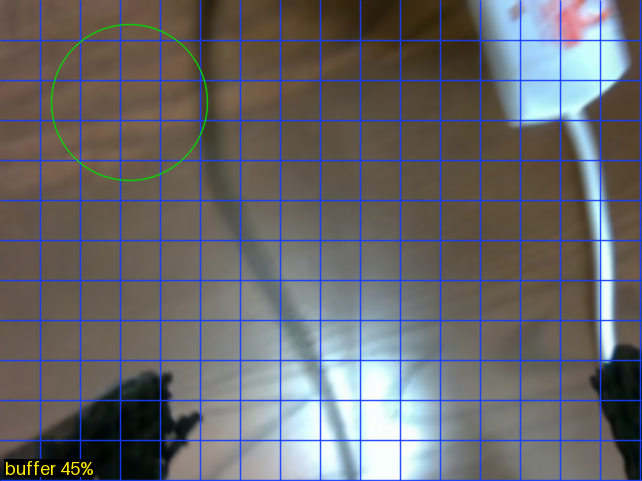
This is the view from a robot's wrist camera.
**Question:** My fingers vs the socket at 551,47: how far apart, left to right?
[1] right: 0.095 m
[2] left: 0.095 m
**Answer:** 1

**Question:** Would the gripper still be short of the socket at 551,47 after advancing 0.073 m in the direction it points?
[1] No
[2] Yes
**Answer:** 2

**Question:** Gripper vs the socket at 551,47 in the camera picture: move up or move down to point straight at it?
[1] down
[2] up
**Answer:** 2

